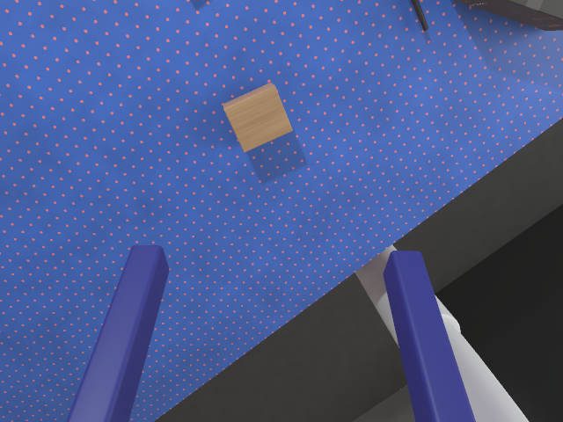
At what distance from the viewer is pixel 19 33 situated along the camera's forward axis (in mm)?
341

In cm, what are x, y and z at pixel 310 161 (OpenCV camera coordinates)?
(3.2, -5.6, 43.0)

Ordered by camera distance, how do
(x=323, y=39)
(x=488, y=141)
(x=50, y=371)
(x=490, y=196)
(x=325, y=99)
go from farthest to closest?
(x=490, y=196), (x=50, y=371), (x=488, y=141), (x=325, y=99), (x=323, y=39)

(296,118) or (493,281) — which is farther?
(493,281)

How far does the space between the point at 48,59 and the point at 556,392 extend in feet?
4.868

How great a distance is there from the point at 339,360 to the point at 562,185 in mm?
1203

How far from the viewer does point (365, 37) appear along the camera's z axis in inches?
15.17

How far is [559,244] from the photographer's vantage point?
147.6cm

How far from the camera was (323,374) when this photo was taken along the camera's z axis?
1795 mm

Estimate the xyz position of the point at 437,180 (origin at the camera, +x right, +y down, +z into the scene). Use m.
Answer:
(0.189, -0.037, 0.464)

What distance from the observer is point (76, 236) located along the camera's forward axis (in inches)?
16.75

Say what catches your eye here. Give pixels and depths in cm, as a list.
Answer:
- block (258,117): 36.9 cm

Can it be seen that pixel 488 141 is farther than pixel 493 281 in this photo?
No

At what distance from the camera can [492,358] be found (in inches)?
52.88

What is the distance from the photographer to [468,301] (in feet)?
5.109

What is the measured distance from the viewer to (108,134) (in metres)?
0.387

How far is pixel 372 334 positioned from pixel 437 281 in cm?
37.4

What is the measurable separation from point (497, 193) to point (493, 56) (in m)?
1.291
